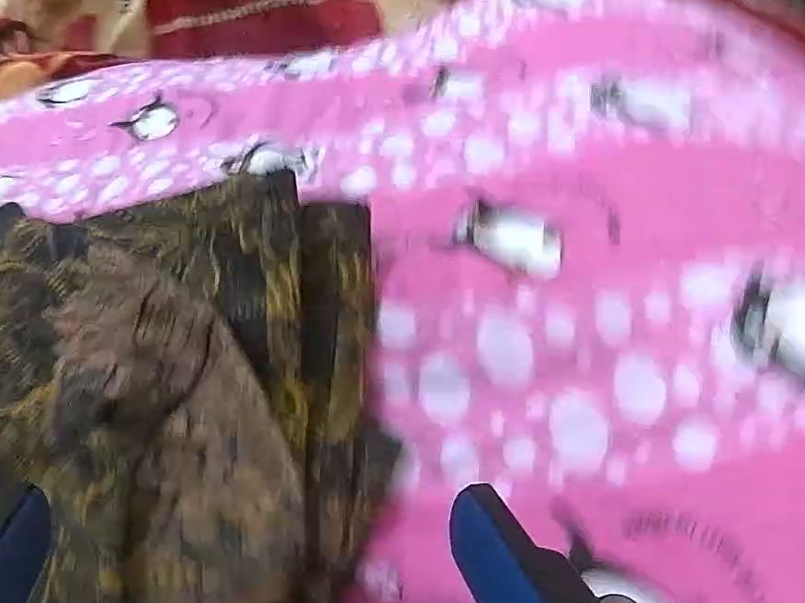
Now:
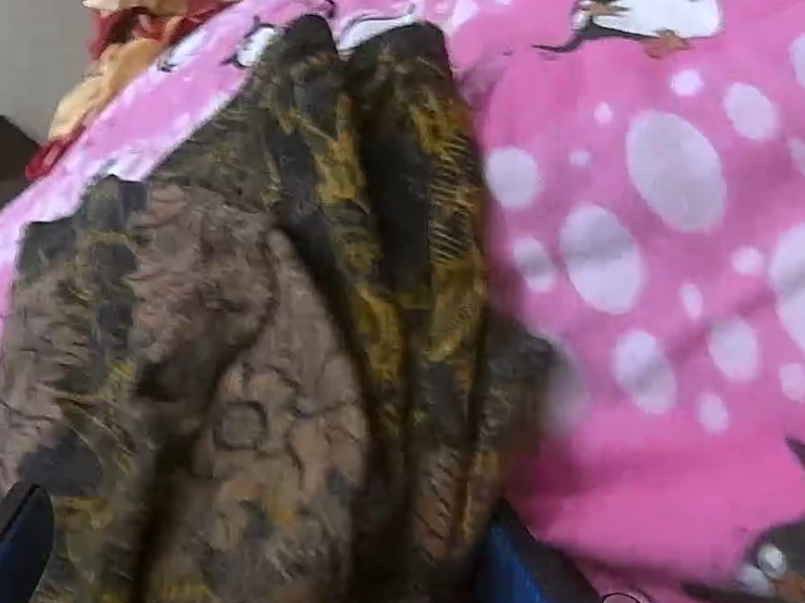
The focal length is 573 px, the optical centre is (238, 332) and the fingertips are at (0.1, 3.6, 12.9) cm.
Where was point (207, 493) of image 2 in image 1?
[166, 505]
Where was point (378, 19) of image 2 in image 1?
[281, 152]
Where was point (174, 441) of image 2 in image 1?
[131, 464]
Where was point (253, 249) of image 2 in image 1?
[199, 328]
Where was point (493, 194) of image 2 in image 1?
[379, 334]
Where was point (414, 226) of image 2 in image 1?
[321, 342]
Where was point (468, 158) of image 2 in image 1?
[368, 307]
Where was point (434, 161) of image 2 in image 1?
[346, 303]
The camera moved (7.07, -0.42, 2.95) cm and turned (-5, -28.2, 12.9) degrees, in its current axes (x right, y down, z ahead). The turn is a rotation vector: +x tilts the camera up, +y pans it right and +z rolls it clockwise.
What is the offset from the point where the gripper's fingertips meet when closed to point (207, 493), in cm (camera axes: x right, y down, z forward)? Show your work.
Match in image 1: (166, 505)
Lens distortion: small
Without the rotation = (166, 505) rotated by (5, 28.2, -12.9) degrees = (493, 441)
Disparity in x = 493 − 207 = 286 px
Pixels from centre = 493 − 238 = 255 px
Depth = (focal length × move right − pixels from centre × move ahead) / disparity = (573 × 7.07 − 255 × 2.95) / 286 = (4051.11 − 752.25) / 286 = 3298.86 / 286 = 11.5 cm
Right of the camera = (x − centre x) × depth / focal length = (207 − 238) × 11.5 / 573 = -0.6 cm
Down from the camera = (y − centre y) × depth / focal length = (493 − 332) × 11.5 / 573 = 3.2 cm
Offset = (right, down, depth) − fingertips = (-0.6, 3.2, 11.5) − (0.1, 3.6, 12.9) = (-0.7, -0.4, -1.4) cm
Between the fingers? yes
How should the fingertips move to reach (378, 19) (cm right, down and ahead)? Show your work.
Match in image 1: (281, 152)
Lens distortion: too large to triangulate
Depth ≈ 20.2 cm
Right of the camera ≈ 5.6 cm
Down from the camera ≈ -12.6 cm
Offset = (right, down, depth) − fingertips = (5.6, -12.6, 20.2) − (0.1, 3.6, 12.9) = (5.5, -16.2, 7.3) cm
Between the fingers? no
